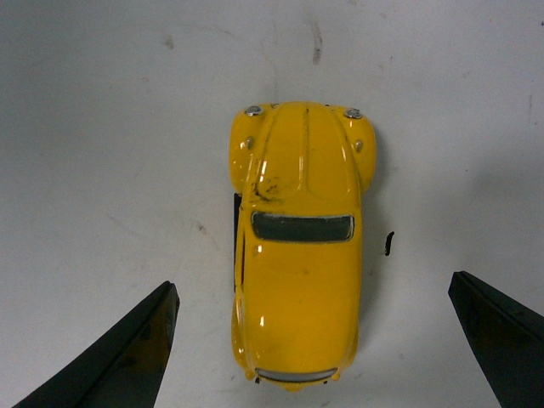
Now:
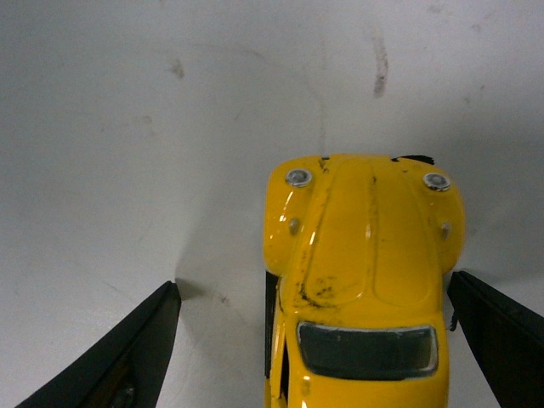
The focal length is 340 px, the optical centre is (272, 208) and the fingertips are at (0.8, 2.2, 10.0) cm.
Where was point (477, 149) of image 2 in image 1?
[391, 103]
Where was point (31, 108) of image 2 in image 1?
[58, 69]
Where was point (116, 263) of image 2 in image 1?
[115, 197]
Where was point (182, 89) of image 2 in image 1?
[172, 57]
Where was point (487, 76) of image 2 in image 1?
[394, 49]
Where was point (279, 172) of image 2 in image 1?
[241, 110]
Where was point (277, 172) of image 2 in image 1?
[240, 110]
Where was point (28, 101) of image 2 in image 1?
[56, 63]
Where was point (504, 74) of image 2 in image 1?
[405, 48]
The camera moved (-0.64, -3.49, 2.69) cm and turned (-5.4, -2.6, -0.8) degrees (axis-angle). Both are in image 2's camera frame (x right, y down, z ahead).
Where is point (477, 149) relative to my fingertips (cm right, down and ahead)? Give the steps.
Same point in image 1: (391, 103)
Lens distortion: small
Without the rotation = (391, 103) rotated by (5.4, 2.6, 0.8) degrees = (415, 66)
Disparity in y = 66 - 149 = -83 px
Pixels from centre = 66 - 208 = -142 px
Depth = (focal length · move down - pixels from centre · move ahead) / disparity = (340 · (-3.49) - (-142) · 2.69) / (-83) = (-1186.6 - (-381.98)) / (-83) = -804.62 / (-83) = 9.7 cm
Right of the camera = (x - centre x) · depth / focal length = (477 - 272) · 9.7 / 340 = 5.8 cm
Down from the camera = (y - centre y) · depth / focal length = (149 - 208) · 9.7 / 340 = -1.7 cm
From the fingertips = (right, down, depth) - fingertips = (5.8, -1.7, 9.7) - (0.8, 2.2, 10.0) = (5.0, -3.9, -0.3) cm
Is that point where the fingertips would close? no
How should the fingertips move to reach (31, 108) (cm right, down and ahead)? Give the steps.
Same point in image 1: (58, 69)
Lens distortion: small
Without the rotation = (58, 69) rotated by (5.4, 2.6, 0.8) degrees = (72, 31)
Disparity in y = 31 - 108 = -77 px
Pixels from centre = 31 - 208 = -177 px
Depth = (focal length · move down - pixels from centre · move ahead) / disparity = (340 · (-3.49) - (-177) · 2.69) / (-77) = (-1186.6 - (-476.13)) / (-77) = -710.47 / (-77) = 9.2 cm
Right of the camera = (x - centre x) · depth / focal length = (31 - 272) · 9.2 / 340 = -6.5 cm
Down from the camera = (y - centre y) · depth / focal length = (108 - 208) · 9.2 / 340 = -2.7 cm
From the fingertips = (right, down, depth) - fingertips = (-6.5, -2.7, 9.2) - (0.8, 2.2, 10.0) = (-7.3, -4.9, -0.8) cm
Is that point where the fingertips would close? no
